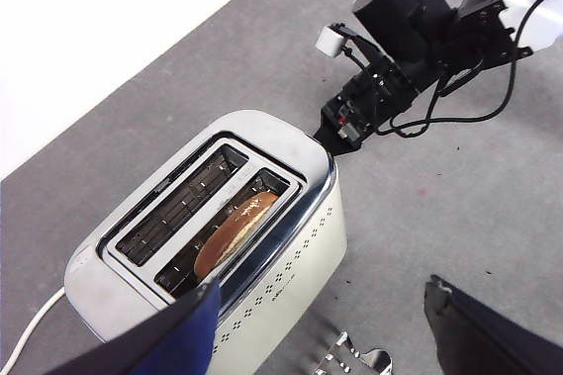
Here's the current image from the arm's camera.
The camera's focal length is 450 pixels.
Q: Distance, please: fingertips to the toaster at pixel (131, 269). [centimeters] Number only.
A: 29.8
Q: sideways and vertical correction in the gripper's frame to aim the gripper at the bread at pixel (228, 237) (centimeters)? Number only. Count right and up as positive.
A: -8.3, -9.5
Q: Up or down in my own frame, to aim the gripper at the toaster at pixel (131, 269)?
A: down
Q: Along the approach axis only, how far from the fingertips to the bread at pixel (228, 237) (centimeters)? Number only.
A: 23.9
